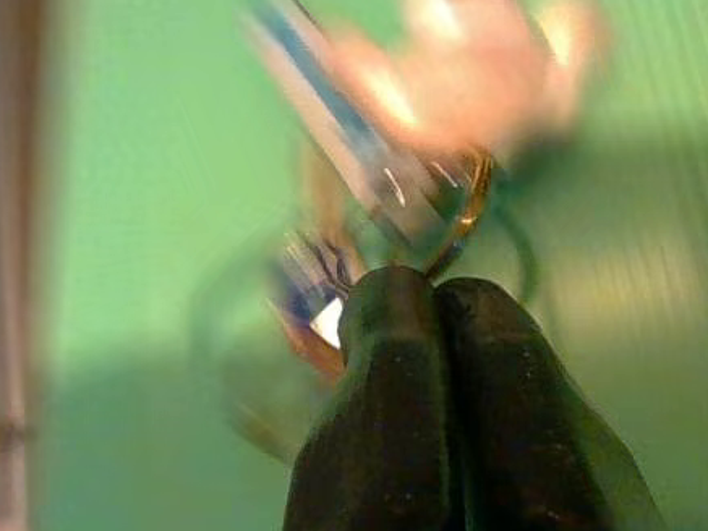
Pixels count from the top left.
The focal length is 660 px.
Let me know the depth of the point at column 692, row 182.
111 millimeters
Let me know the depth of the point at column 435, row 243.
112 millimeters
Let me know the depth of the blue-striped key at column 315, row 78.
127 millimeters
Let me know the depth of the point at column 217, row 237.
128 millimeters
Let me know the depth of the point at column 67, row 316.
143 millimeters
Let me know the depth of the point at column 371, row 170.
117 millimeters
